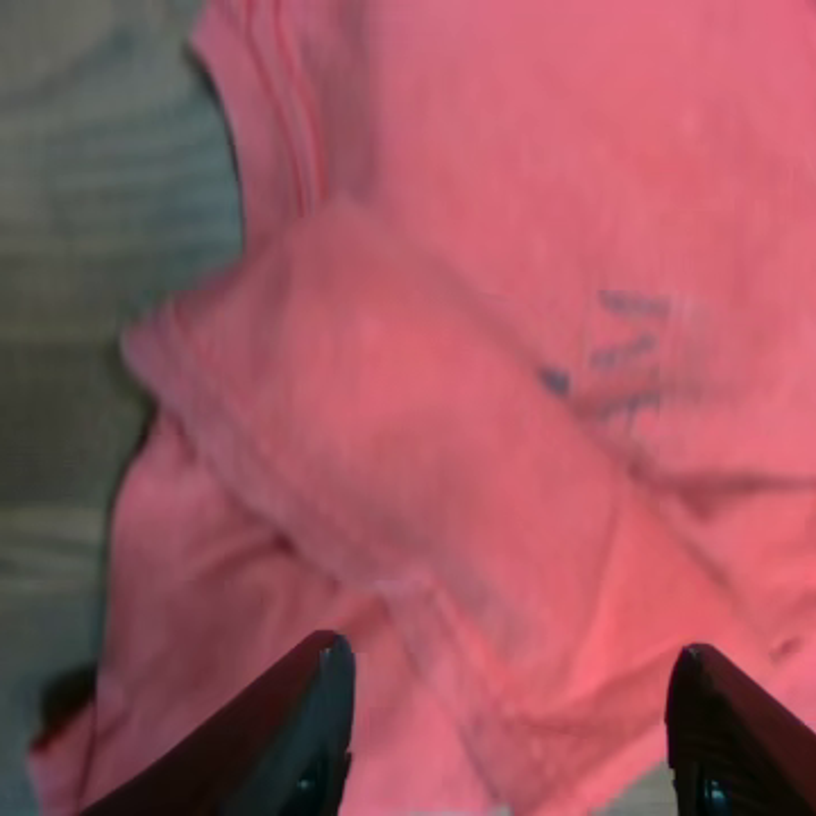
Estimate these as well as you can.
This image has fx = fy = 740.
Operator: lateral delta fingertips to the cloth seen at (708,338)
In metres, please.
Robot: right: 0.064 metres
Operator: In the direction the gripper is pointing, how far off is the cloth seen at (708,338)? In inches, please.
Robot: 6.4 inches
